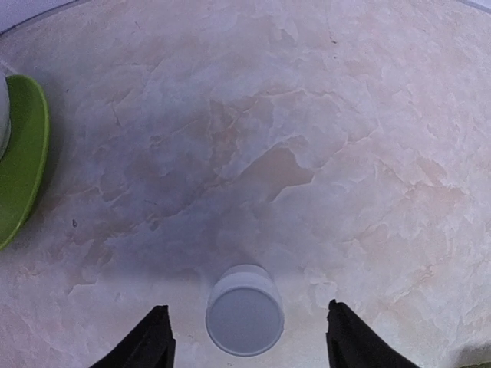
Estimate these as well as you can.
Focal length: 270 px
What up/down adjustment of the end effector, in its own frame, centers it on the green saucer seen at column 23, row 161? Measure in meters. Up: 0.034 m.
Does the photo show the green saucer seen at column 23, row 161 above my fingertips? Yes.
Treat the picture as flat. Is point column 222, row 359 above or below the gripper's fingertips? Below.
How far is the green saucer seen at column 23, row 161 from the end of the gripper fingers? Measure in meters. 0.194 m.
